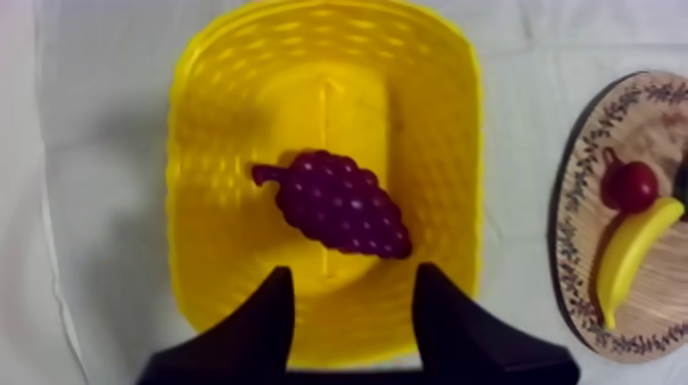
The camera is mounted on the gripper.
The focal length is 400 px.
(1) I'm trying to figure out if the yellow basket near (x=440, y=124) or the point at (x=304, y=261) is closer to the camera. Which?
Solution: Should be the yellow basket near (x=440, y=124).
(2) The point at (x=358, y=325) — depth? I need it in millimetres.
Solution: Roughly 270 millimetres from the viewpoint.
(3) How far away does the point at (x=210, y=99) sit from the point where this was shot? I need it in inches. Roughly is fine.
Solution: The camera is 11 inches from the point at (x=210, y=99).
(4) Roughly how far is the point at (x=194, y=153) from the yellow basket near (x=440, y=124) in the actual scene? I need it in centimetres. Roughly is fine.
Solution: My estimate is 17 centimetres.
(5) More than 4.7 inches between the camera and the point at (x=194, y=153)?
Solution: Yes
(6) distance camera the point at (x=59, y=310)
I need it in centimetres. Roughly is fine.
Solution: Maybe 35 centimetres.
